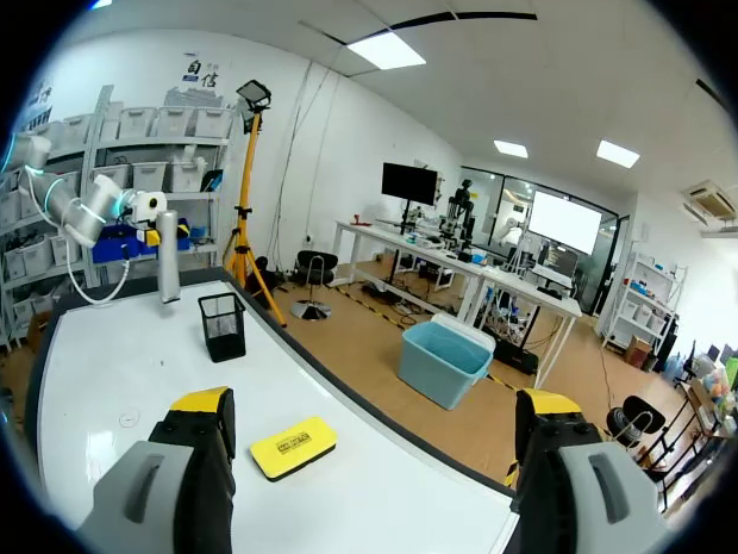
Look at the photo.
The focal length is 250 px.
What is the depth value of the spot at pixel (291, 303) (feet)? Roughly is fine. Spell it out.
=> Eight feet
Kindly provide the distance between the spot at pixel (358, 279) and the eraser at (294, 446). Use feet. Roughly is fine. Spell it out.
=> Ten feet
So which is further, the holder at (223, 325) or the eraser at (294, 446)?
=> The holder
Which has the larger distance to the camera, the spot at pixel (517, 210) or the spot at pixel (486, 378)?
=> The spot at pixel (517, 210)
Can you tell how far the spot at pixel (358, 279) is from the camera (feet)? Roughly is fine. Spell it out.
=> Eleven feet
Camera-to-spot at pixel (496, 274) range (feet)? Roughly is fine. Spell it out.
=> Six feet
